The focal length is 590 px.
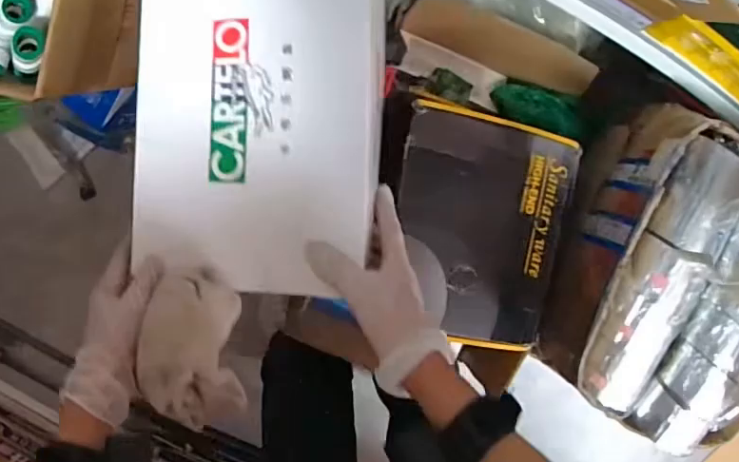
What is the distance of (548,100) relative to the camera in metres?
0.777

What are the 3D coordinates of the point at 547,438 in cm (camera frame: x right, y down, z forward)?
(45.2, 47.3, 129.7)

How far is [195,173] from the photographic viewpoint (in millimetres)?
479

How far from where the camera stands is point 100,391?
0.395m

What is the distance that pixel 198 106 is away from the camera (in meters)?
0.475

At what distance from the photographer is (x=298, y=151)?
47.1 cm

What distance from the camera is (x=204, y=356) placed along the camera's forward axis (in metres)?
0.425

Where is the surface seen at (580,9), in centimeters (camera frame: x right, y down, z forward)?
(26.0, -25.4, 62.1)

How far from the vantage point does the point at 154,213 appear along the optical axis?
0.480 meters

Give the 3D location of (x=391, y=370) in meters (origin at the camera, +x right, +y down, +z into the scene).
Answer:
(0.019, 0.104, 0.435)

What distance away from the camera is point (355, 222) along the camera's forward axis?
45.9 centimetres

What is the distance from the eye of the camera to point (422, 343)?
450mm

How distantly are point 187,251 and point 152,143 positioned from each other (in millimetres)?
99
